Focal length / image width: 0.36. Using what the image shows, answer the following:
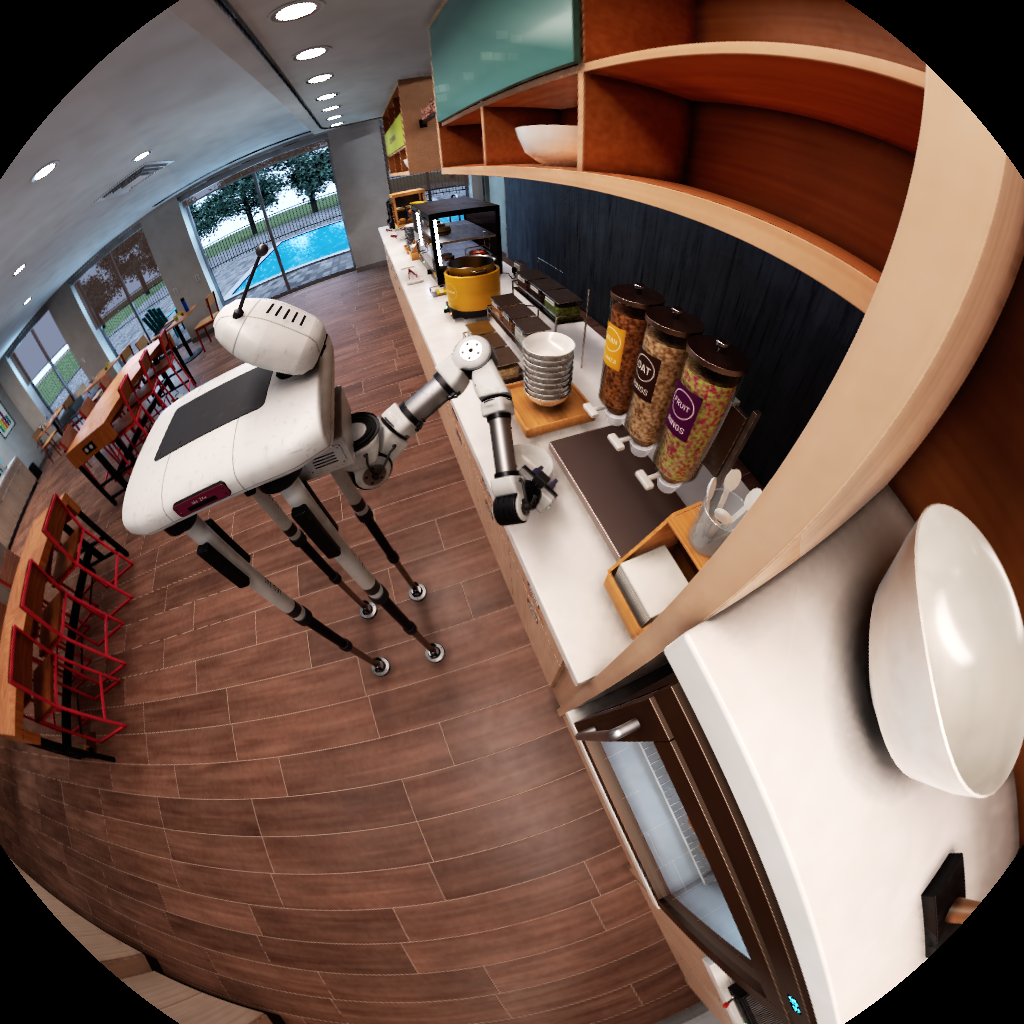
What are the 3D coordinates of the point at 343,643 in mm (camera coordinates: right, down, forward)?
(-629, 491, 1215)

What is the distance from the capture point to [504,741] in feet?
4.588

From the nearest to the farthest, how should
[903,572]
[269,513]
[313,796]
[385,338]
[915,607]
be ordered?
[915,607] < [903,572] < [269,513] < [313,796] < [385,338]

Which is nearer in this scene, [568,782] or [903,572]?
[903,572]

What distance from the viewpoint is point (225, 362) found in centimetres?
367.7

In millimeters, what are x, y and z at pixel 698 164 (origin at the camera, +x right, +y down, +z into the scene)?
(429, -800, 495)

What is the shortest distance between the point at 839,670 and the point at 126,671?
3459mm

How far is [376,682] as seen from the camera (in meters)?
1.554

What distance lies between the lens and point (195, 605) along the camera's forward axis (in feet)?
5.737

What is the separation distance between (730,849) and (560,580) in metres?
0.669

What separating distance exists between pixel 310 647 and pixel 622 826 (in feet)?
5.419

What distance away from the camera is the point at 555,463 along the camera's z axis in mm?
1064

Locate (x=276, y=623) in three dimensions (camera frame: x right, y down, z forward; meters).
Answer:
(-1.325, 0.628, 1.713)

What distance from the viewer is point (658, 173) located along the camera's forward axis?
1.768 feet

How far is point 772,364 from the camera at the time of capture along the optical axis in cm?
172.4

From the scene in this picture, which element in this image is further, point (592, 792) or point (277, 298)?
point (277, 298)

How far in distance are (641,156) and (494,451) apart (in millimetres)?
776

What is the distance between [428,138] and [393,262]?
118.0 centimetres

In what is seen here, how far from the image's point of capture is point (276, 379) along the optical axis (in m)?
0.575

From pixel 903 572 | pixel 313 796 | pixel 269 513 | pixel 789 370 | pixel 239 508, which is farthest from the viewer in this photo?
pixel 239 508

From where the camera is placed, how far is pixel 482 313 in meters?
1.604

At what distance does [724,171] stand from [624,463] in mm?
833
